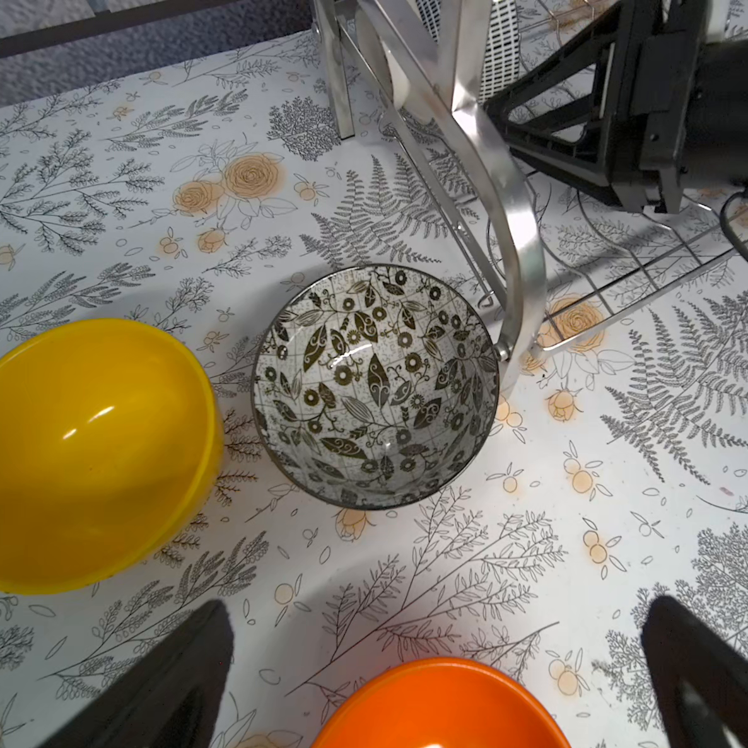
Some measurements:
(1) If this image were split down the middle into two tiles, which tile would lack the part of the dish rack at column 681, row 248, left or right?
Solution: left
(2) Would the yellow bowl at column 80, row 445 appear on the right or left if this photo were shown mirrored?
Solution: right
